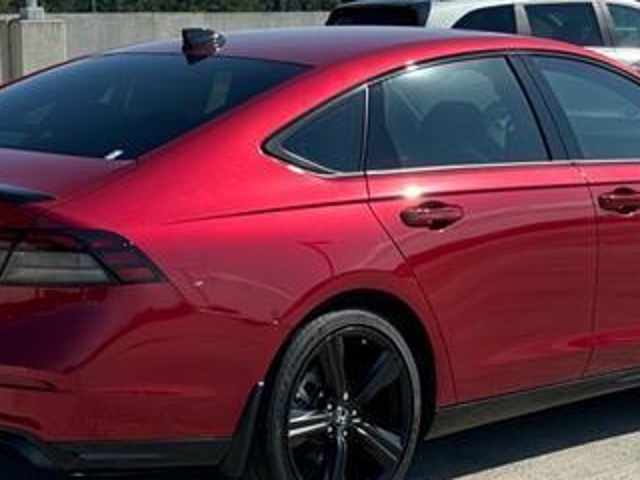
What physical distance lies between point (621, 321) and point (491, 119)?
2.92 ft

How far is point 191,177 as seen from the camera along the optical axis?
181 inches

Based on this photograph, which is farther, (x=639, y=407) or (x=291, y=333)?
(x=639, y=407)

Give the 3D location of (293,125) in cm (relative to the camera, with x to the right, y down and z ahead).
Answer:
(-8, -36, 491)

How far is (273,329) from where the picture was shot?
4.58 m

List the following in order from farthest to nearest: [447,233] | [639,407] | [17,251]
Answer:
1. [639,407]
2. [447,233]
3. [17,251]

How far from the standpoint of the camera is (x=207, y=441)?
454 centimetres

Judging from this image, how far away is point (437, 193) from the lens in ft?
16.8

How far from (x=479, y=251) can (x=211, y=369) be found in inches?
45.0

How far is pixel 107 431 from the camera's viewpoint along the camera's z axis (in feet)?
14.3

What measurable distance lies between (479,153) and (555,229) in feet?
1.23

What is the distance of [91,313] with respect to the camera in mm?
4294

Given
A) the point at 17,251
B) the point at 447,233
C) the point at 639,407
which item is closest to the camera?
the point at 17,251

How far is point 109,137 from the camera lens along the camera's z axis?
16.0 feet

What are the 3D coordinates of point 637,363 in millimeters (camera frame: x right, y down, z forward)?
(1163, 451, 5808)

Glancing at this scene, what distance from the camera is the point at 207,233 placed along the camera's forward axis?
14.8ft

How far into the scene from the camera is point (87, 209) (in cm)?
437

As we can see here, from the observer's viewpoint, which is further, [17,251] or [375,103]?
[375,103]

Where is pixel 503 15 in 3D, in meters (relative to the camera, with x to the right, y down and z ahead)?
(1.60, -1.97, 13.81)

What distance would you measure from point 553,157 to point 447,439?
1209mm

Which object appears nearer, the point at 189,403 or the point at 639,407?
the point at 189,403

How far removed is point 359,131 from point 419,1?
8549mm

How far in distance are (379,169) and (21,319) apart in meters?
1.32
